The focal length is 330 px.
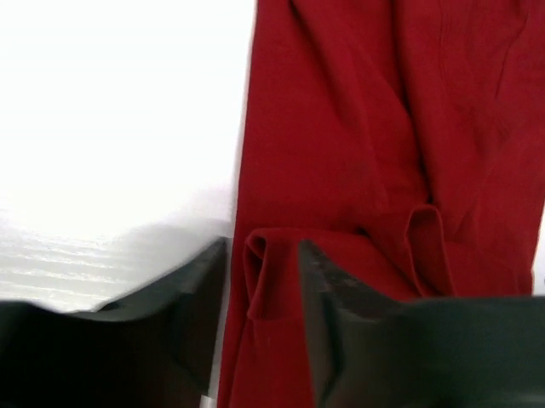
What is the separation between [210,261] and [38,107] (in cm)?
13.0

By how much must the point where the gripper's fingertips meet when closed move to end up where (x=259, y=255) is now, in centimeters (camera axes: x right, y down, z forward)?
(-0.2, 0.7, 1.9)

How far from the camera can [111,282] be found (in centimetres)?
17.6

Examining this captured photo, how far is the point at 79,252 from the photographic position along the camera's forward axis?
0.17 meters

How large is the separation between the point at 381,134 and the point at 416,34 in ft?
0.22

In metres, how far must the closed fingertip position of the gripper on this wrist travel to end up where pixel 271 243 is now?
0.01

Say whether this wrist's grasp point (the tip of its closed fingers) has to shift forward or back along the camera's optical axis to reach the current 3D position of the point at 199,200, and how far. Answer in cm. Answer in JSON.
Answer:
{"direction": "forward", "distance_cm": 4.0}

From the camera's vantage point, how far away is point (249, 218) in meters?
0.18

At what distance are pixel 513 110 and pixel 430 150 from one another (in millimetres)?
87

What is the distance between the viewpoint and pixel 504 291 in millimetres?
223

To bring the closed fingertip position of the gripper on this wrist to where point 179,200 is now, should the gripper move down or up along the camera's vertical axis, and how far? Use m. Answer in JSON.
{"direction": "up", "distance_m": 0.021}

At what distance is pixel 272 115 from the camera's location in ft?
0.63

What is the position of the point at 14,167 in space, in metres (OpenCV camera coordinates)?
(-0.130, -0.020, 0.164)

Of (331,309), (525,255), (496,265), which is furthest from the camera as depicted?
(525,255)

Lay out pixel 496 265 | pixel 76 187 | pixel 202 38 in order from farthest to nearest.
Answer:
pixel 496 265, pixel 202 38, pixel 76 187

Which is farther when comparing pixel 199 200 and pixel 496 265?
pixel 496 265

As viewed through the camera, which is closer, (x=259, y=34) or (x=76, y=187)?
(x=76, y=187)

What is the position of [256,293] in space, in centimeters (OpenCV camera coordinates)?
(-0.9, 4.3, 16.9)

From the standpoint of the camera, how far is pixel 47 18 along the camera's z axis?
0.557 ft

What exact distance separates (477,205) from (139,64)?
0.758ft

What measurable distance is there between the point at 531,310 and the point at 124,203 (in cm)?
18.0

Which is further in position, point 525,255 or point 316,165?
point 525,255

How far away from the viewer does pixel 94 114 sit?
6.89 inches

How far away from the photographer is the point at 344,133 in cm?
20.1

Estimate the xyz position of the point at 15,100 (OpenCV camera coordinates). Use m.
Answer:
(-0.130, -0.054, 0.165)

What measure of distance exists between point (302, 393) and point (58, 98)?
0.21 meters

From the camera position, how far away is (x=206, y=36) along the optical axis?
7.61 inches
